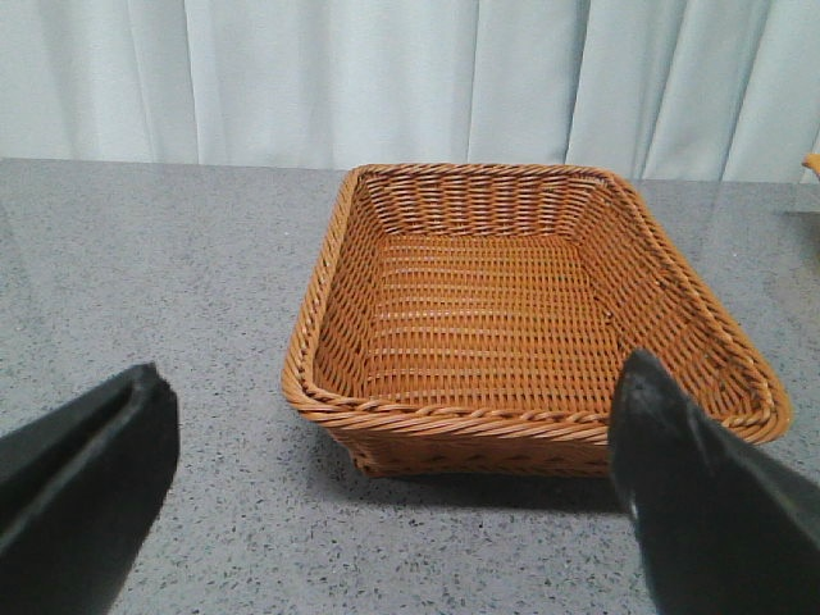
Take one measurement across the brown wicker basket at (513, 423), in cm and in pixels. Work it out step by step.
Real span ≈ 24.1 cm
Edge pixels: (297, 320), (733, 320)
Span in the image = 733 − 297 = 436 px
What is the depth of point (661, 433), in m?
0.087
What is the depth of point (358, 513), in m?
0.311
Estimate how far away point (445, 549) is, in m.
0.295
